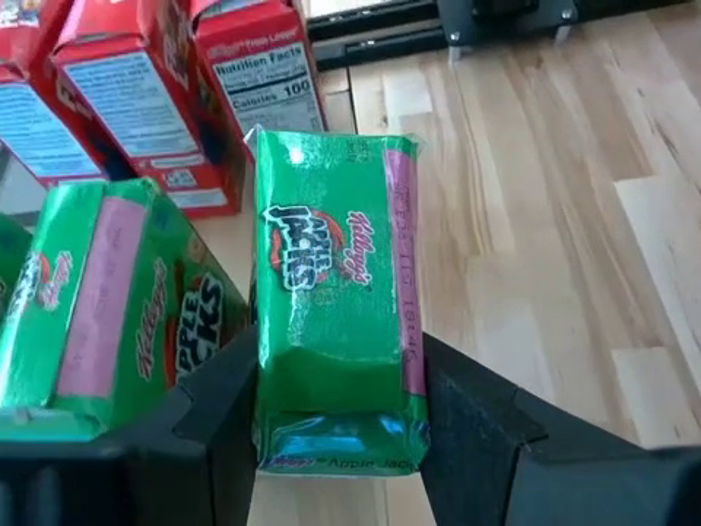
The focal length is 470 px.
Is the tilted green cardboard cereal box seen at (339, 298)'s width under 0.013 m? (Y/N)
N

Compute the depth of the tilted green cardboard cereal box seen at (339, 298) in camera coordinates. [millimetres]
It's about 89 mm away.

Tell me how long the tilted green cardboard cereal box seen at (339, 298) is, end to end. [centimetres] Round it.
Estimated 7 cm.

